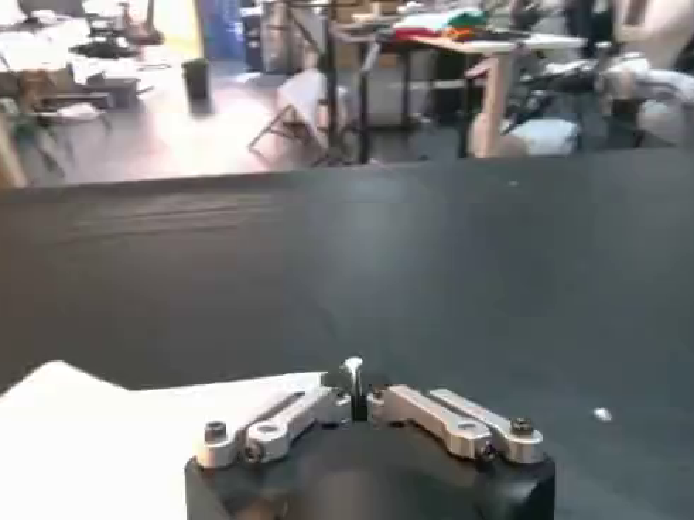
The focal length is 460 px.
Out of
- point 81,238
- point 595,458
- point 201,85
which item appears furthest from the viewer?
point 201,85

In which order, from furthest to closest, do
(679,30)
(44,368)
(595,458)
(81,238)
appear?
(679,30) > (81,238) > (44,368) > (595,458)

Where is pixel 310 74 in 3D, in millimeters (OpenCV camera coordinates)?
(-280, -1396, 3469)

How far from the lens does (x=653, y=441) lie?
0.641 feet

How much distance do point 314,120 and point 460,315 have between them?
3.128 meters

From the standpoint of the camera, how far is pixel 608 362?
235 mm

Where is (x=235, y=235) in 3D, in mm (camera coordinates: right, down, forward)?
(-88, -19, 360)

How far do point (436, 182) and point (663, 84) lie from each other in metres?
1.322

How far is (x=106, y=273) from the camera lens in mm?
318

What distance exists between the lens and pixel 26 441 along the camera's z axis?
198mm

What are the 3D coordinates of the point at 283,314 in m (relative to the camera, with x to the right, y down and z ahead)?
(-0.038, 0.032, 0.273)

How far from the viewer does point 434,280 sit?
11.93 inches

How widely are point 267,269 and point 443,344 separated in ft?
0.433

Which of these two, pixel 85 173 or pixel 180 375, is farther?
pixel 85 173

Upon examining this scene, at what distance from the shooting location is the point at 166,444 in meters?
0.196

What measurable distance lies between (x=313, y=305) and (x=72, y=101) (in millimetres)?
5118

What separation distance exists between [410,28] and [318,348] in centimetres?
176.8

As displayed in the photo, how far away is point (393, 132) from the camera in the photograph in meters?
3.670

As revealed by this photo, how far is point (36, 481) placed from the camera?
0.596 ft

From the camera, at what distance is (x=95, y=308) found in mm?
282

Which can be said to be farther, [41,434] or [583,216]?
[583,216]

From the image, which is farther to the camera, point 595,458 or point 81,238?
point 81,238

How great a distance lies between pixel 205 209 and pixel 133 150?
3533 millimetres
